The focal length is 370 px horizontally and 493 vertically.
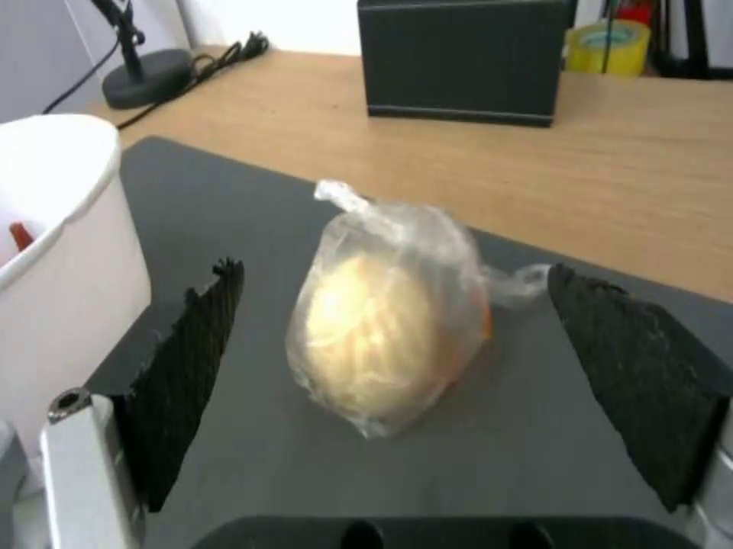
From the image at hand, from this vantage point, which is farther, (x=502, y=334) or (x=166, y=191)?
(x=166, y=191)

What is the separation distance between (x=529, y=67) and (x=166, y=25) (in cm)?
70.2

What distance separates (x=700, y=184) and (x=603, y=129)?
8.9 centimetres

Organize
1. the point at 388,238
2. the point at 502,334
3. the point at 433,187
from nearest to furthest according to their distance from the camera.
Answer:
the point at 388,238
the point at 502,334
the point at 433,187

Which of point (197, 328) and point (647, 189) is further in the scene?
point (647, 189)

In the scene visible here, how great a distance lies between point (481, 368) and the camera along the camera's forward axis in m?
0.21

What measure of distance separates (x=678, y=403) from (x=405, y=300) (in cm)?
9.3

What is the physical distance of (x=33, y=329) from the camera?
0.584 ft

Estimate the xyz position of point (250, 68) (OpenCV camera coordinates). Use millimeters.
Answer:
(-192, -253, 605)

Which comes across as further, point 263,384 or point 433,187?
point 433,187

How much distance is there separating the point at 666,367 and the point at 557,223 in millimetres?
216

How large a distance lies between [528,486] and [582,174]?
0.22 metres

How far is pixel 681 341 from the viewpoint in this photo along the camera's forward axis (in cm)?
8.2

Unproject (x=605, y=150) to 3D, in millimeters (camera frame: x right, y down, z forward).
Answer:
(209, -82, 326)

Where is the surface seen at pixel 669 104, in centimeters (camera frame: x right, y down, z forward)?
(29.1, -12.3, 35.6)

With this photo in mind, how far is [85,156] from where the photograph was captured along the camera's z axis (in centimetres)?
26.1

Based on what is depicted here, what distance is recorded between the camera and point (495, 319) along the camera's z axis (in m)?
0.23

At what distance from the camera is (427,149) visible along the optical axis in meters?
0.37

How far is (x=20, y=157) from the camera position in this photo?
27.9 centimetres

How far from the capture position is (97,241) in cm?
20.7

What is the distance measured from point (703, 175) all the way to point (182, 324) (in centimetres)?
36.9

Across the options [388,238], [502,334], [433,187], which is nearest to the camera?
[388,238]

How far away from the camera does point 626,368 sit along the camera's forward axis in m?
0.09
